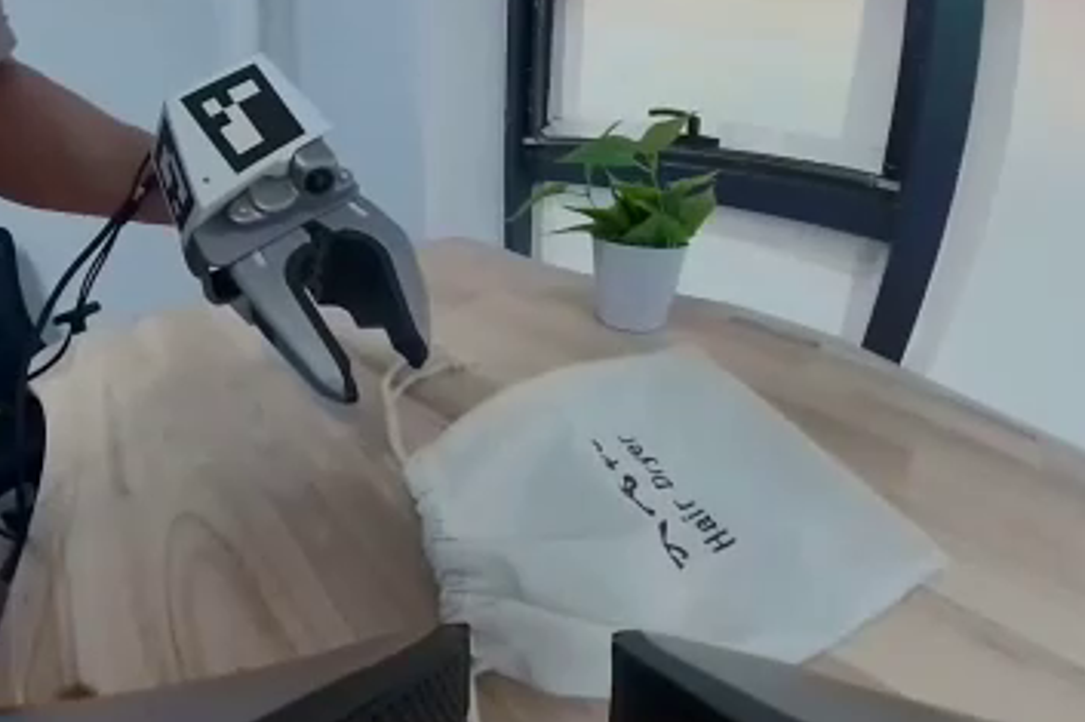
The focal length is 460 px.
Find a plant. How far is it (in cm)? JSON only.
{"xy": [650, 210], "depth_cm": 46.4}
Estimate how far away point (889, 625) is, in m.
0.19
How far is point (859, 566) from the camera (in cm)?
21.8
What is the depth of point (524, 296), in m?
0.60
